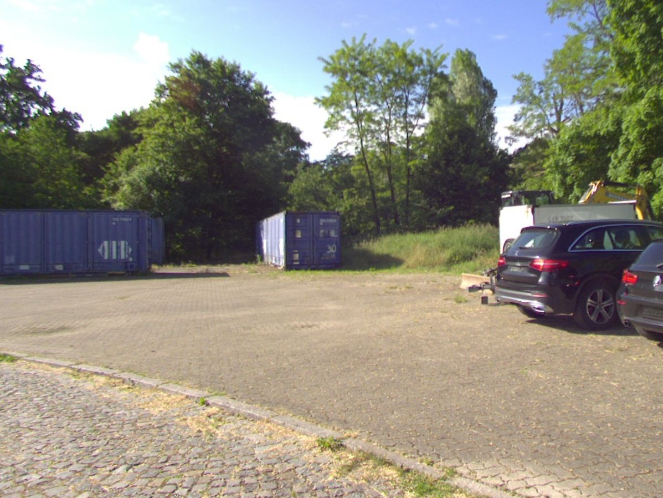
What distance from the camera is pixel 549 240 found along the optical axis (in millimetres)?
9084

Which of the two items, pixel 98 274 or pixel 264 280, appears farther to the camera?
pixel 98 274

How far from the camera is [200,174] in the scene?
39.1 m

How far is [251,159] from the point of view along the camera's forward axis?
122 ft

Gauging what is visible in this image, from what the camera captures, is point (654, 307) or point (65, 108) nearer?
point (654, 307)

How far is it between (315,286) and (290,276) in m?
4.24

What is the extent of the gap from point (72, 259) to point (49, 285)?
3418 millimetres

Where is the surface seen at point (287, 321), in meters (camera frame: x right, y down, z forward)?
(-0.76, 1.28, 10.18)

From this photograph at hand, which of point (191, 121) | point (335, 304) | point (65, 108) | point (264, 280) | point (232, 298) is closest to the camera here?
point (335, 304)

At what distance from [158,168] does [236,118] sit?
19.6 ft

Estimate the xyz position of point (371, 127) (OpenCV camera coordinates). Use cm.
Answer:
(284, -820, 3817)

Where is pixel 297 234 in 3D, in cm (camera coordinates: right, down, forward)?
(-145, -61, 2467)

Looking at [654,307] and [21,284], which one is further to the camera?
[21,284]

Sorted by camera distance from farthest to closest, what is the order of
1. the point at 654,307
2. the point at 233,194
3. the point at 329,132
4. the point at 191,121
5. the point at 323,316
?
the point at 329,132, the point at 233,194, the point at 191,121, the point at 323,316, the point at 654,307

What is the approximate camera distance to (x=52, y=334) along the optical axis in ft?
32.1

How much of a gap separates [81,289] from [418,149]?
24053mm

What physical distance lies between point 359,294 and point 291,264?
1111 cm

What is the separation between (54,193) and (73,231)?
27.6 meters

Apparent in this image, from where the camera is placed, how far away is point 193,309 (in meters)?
12.6

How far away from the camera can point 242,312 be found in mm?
11417

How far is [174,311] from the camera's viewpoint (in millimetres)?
12342

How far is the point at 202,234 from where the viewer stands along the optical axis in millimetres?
45877

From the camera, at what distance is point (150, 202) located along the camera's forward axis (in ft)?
125
